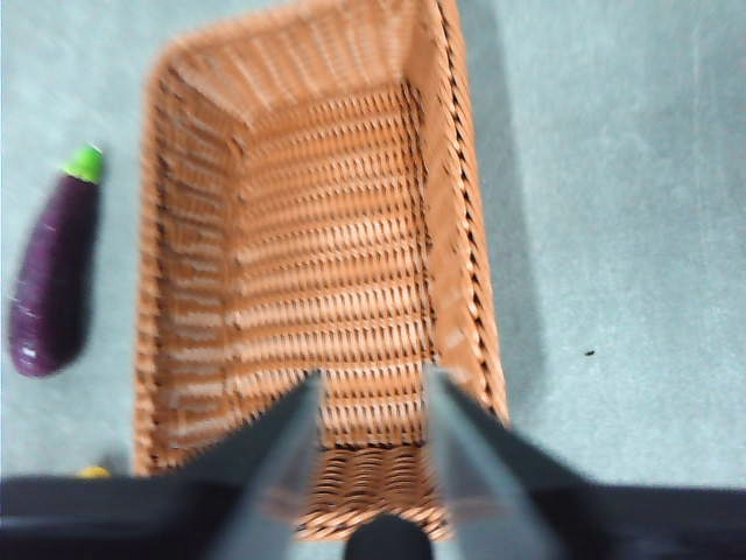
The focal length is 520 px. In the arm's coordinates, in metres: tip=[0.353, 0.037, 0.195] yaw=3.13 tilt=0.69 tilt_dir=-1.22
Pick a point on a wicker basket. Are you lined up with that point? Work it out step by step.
Wicker basket: at (315, 232)
Where the gripper would land if it went straight down: (466, 405)
Error right in the picture ≈ -0.091 m
Error up in the picture ≈ 0.106 m
Picture right, in the arm's axes = (cos(yaw), sin(yaw)) = (cos(3.13), sin(3.13)) = (-1.000, 0.012)
Picture up, in the arm's axes = (-sin(yaw), cos(yaw)) = (-0.012, -1.000)
Move = error right × picture right + error up × picture up = -0.091 × (-1.000, 0.012) + 0.106 × (-0.012, -1.000) = (0.090, -0.107) m
Goal = tip + move = (0.353, 0.037) + (0.090, -0.107) = (0.443, -0.070) m
Length of the move = √(0.090² + (-0.107)²) = 0.140 m
Lined up (within 0.02 m)? 0.140 ≥ 0.02, so no
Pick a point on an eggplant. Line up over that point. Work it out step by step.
Eggplant: at (48, 326)
Where the gripper would land if it went straight down: (466, 405)
Error right in the picture ≈ -0.266 m
Error up in the picture ≈ 0.047 m
Picture right, in the arm's axes = (cos(yaw), sin(yaw)) = (cos(3.13), sin(3.13)) = (-1.000, 0.012)
Picture up, in the arm's axes = (-sin(yaw), cos(yaw)) = (-0.012, -1.000)
Move = error right × picture right + error up × picture up = -0.266 × (-1.000, 0.012) + 0.047 × (-0.012, -1.000) = (0.265, -0.050) m
Goal = tip + move = (0.353, 0.037) + (0.265, -0.050) = (0.618, -0.013) m
Length of the move = √(0.265² + (-0.050)²) = 0.270 m
Already lined up (within 0.02 m)? 0.270 ≥ 0.02, so no
